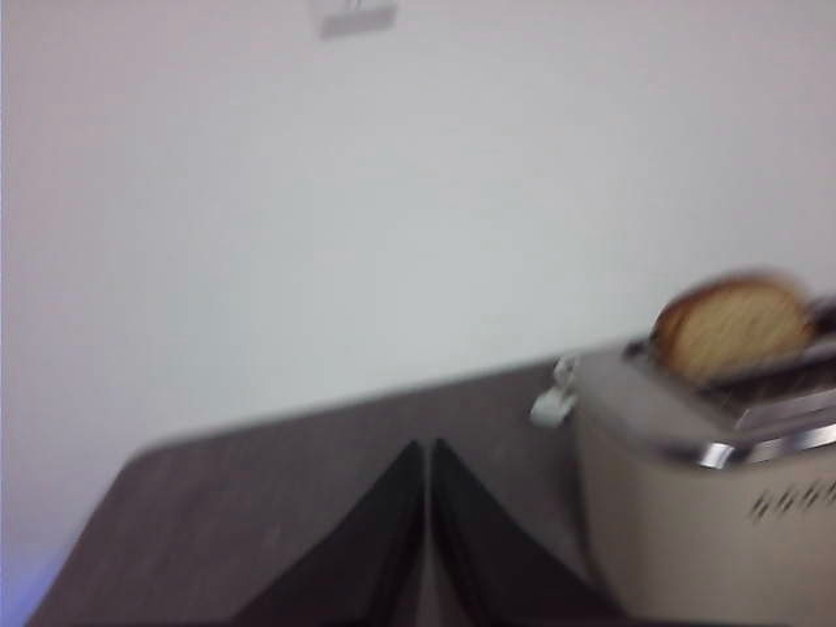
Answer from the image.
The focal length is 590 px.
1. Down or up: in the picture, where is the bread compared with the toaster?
up
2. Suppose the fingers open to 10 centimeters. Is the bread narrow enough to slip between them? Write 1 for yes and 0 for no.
1
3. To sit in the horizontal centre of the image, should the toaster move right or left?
left
